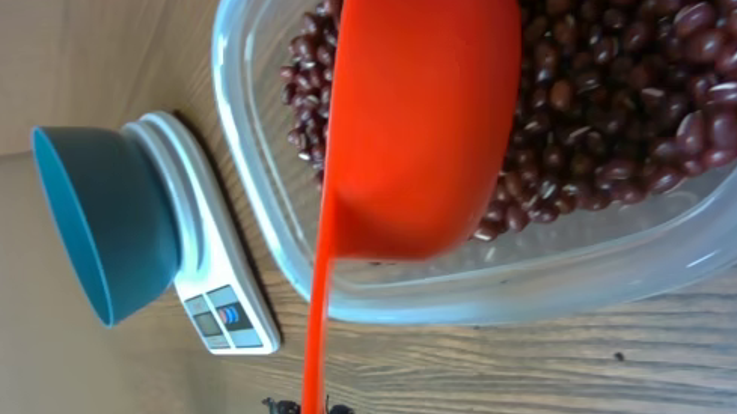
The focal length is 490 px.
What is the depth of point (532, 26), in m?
0.132
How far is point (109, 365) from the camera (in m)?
1.103
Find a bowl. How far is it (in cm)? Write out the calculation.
Pixel: (112, 214)
Edge pixels: (77, 129), (149, 301)
Apparent size = √((149 - 77)² + (301 - 129)²) = 186 px
Actual size ≈ 13.6 cm
Distance = focal length · actual size / apparent size = 490 · 13.6 / 186 = 35.8 cm
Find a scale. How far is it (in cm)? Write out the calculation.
Pixel: (216, 286)
Edge pixels: (148, 115), (244, 354)
Apparent size = √((244 - 148)² + (354 - 115)²) = 258 px
Actual size ≈ 21.1 cm
Distance = focal length · actual size / apparent size = 490 · 21.1 / 258 = 40.1 cm
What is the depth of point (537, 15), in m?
0.131
